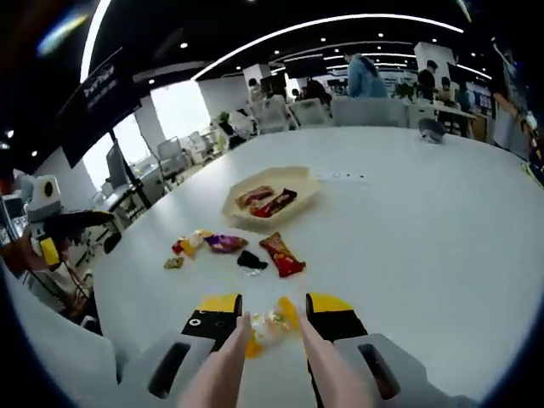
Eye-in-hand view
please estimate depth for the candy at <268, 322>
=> The candy at <268, 322> sits about 6.4 inches away.
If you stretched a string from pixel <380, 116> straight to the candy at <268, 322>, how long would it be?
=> Close to 42.3 inches.
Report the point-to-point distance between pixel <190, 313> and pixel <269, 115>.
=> Close to 91.0 inches.
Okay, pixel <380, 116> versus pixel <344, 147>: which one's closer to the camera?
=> Pixel <344, 147> is closer to the camera.
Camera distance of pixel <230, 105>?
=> 212.8 inches or so.
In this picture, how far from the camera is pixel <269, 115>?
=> Its depth is about 81.5 inches.
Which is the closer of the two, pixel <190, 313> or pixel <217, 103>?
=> Going with pixel <190, 313>.
